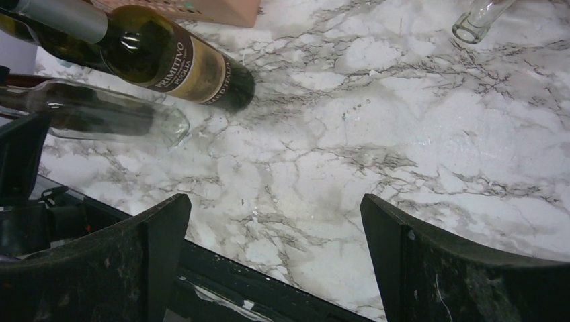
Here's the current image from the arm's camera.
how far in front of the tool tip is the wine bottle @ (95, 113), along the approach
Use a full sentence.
The forward distance from the fingertips along the gripper's pointing direction to the wine bottle @ (95, 113) is 0.188 meters.
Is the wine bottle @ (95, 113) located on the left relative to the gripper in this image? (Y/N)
Y
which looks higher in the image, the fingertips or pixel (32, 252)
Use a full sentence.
The fingertips are higher in the image.
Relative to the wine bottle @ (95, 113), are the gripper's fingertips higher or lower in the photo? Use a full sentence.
In the photo, the gripper's fingertips appear lower than the wine bottle @ (95, 113).
